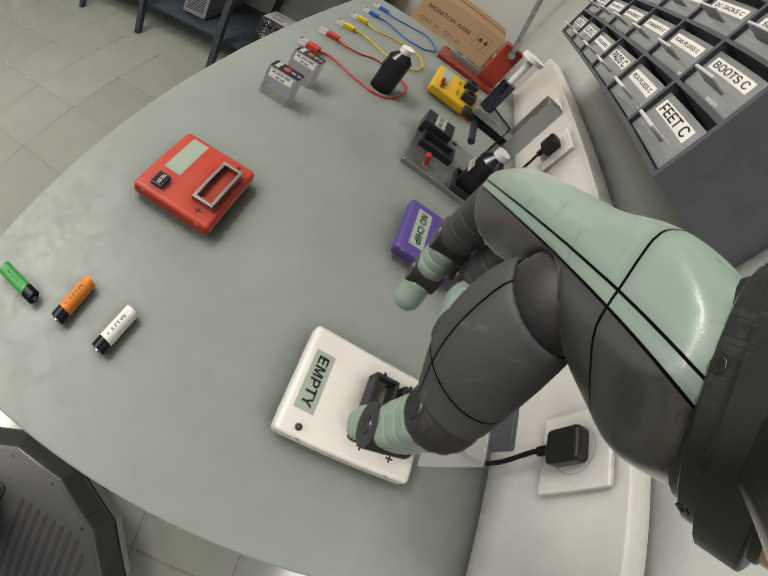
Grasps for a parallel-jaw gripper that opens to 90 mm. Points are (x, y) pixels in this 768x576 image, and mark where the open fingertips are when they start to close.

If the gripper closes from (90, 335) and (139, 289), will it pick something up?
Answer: No

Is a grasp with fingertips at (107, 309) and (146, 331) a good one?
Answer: Yes

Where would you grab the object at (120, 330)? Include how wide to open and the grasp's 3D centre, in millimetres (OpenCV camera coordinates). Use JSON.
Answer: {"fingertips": [[101, 319], [129, 345]], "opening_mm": 35, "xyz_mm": [-231, 39, 266]}

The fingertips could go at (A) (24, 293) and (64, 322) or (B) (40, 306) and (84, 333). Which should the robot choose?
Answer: B

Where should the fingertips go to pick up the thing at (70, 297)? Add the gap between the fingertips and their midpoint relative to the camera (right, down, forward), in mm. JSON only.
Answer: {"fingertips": [[62, 291], [87, 314]], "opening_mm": 35, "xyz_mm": [-271, 13, 254]}

